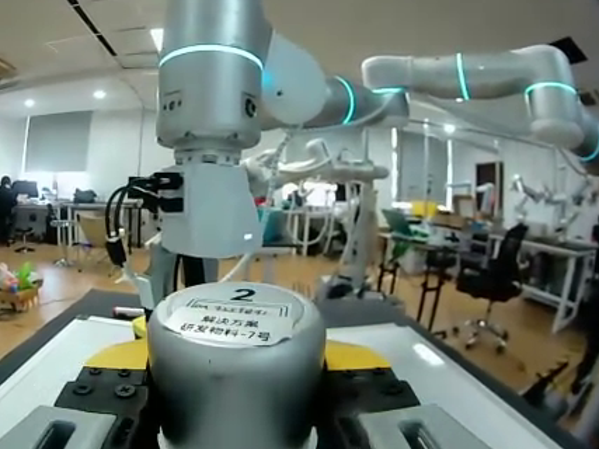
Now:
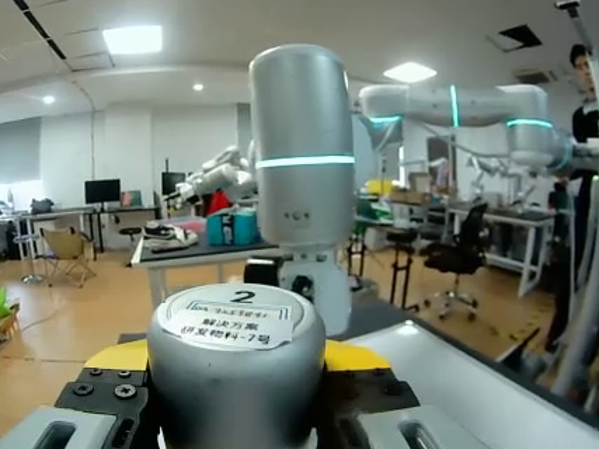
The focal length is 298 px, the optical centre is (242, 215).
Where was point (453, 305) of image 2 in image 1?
[482, 335]
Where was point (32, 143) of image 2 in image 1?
[82, 136]
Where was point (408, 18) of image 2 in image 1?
[453, 29]
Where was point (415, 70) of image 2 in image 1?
hidden
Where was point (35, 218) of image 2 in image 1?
[77, 206]
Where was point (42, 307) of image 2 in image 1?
[67, 289]
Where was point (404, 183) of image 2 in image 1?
[449, 207]
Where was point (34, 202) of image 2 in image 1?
[77, 192]
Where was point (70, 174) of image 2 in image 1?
[116, 169]
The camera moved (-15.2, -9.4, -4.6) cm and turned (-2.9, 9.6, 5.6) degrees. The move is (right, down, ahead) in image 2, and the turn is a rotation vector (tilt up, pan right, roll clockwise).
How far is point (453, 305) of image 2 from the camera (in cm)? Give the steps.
Same point in image 1: (482, 335)
Lens distortion: too large to triangulate
Depth ≈ 201.7 cm
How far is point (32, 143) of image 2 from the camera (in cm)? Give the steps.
Same point in image 1: (82, 136)
Lens distortion: too large to triangulate
Depth ≈ 405.6 cm
